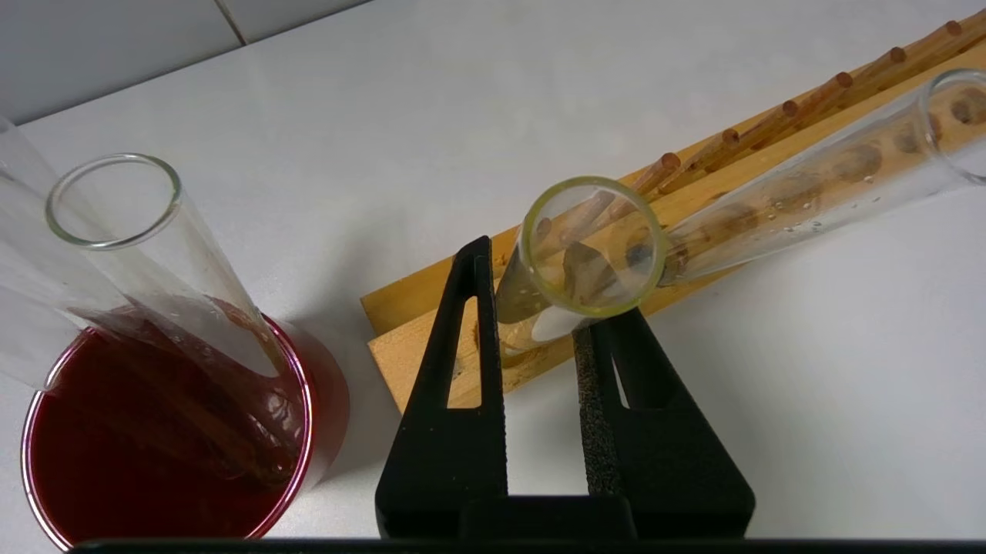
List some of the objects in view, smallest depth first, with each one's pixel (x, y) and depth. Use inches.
red cup: [85, 478], 6.0 in
wooden test tube rack: [401, 313], 9.0 in

